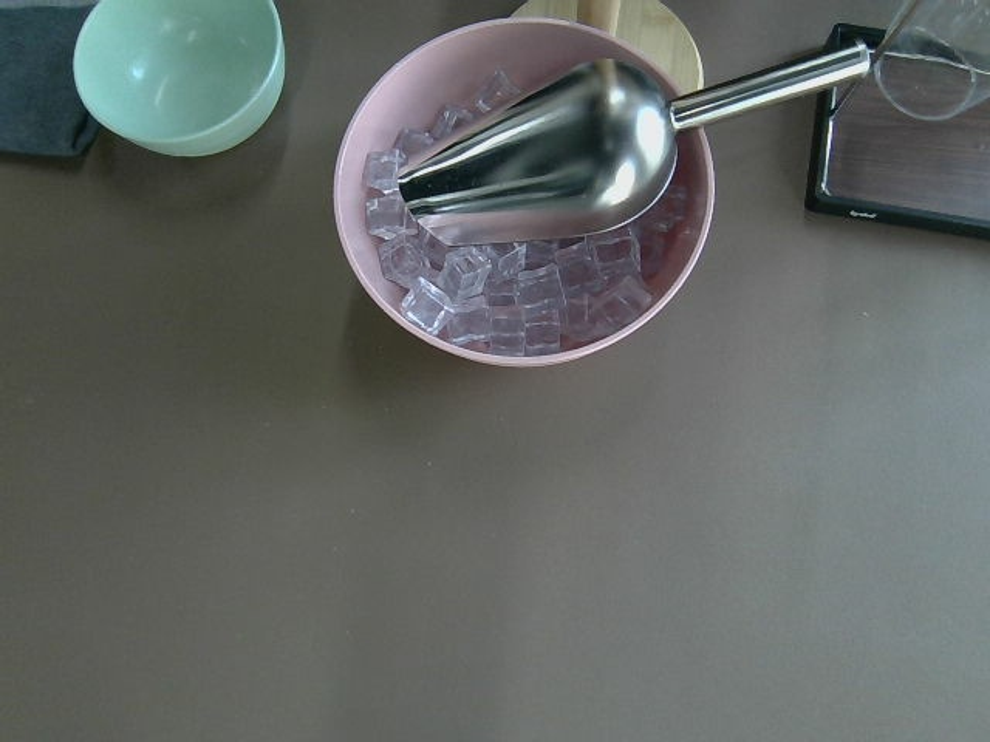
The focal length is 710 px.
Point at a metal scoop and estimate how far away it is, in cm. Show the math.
Location: (557, 147)
Opposite edges: (598, 59), (667, 183)
Apparent size = √((667 - 598)² + (183 - 59)²) = 142 px
Real size ≈ 7.3 cm
Depth = focal length × real size / apparent size = 710 × 7.3 / 142 = 36.5 cm
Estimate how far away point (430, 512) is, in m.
0.43
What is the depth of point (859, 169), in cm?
45.8
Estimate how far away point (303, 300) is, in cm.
46.5
